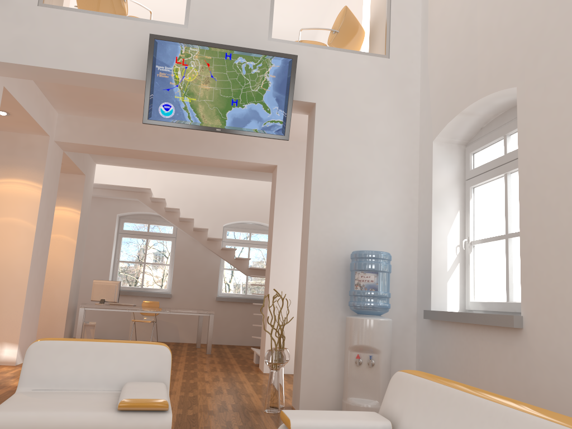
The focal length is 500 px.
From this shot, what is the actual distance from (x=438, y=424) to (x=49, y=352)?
2383 mm

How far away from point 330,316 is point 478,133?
2.22m

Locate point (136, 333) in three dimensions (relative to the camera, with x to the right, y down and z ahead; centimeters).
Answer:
(-301, 238, 994)

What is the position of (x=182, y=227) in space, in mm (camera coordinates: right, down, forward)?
(-2132, 260, 10246)

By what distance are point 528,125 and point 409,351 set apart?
2.41m

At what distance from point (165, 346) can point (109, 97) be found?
13.1 feet

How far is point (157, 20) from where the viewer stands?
4871 mm

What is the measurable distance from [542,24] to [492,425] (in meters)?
2.72

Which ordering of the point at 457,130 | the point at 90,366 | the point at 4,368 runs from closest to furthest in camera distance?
the point at 90,366, the point at 457,130, the point at 4,368

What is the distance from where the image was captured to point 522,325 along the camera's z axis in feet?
10.7

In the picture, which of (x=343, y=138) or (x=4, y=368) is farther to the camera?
(x=4, y=368)

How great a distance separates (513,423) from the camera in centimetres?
180

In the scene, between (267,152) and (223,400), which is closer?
(223,400)

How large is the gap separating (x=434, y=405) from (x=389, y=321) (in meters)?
2.06

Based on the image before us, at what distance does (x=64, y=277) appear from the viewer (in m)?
8.52

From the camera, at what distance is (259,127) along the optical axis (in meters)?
4.78

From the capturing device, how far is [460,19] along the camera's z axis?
177 inches

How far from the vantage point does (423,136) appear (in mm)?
5069

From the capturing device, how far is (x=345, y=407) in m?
4.28

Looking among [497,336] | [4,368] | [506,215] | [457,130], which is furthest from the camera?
[4,368]

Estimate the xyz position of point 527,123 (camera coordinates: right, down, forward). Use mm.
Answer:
(1664, -629, 3412)

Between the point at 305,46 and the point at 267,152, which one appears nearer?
the point at 305,46

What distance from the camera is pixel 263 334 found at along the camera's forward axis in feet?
23.5
